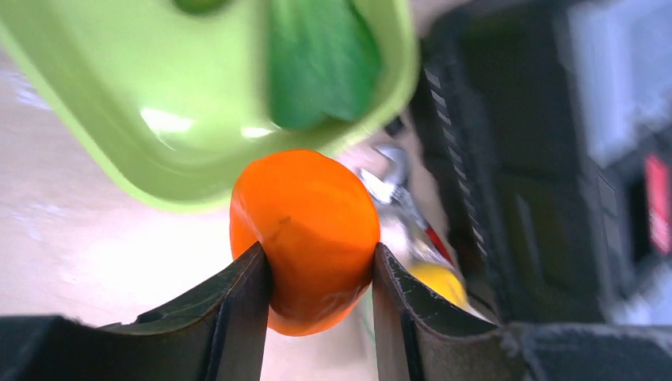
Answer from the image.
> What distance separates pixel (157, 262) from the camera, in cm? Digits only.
34.2
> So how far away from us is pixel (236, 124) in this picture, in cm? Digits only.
33.9
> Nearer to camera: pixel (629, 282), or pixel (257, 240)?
pixel (257, 240)
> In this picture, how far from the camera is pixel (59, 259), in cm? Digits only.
31.0
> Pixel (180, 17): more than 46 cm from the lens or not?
no
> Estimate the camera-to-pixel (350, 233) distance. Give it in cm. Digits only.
12.4
